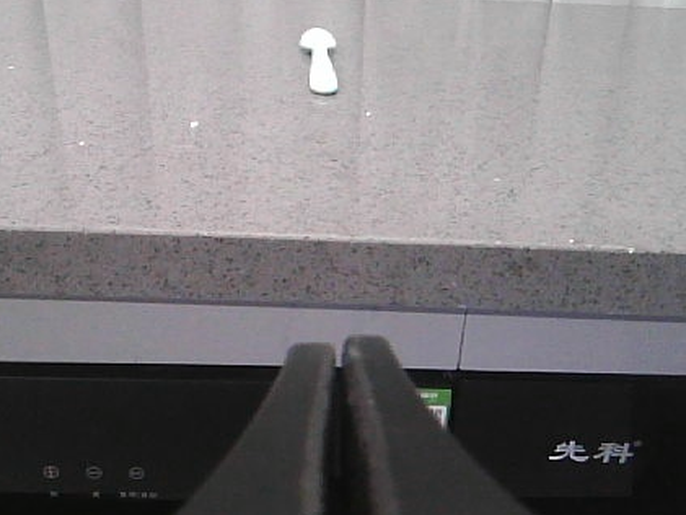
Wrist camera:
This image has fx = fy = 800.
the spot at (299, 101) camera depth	59.6 centimeters
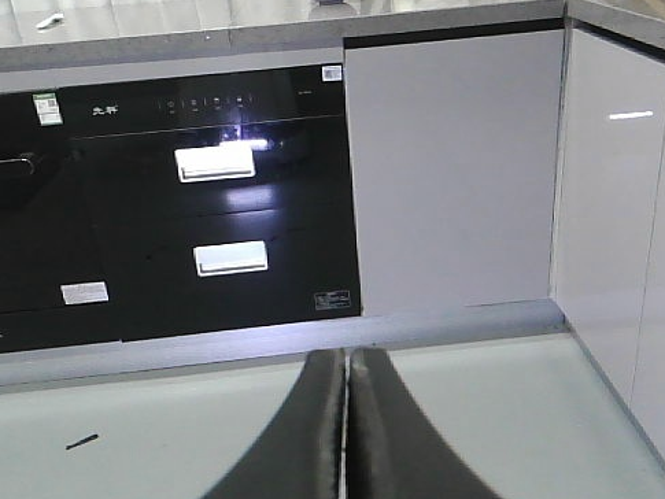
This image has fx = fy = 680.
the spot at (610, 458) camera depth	135.3 centimeters
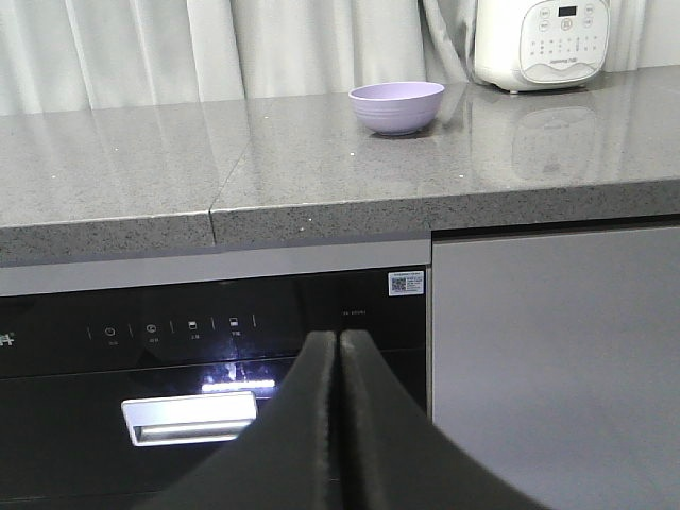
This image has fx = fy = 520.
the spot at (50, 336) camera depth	62.2 centimeters
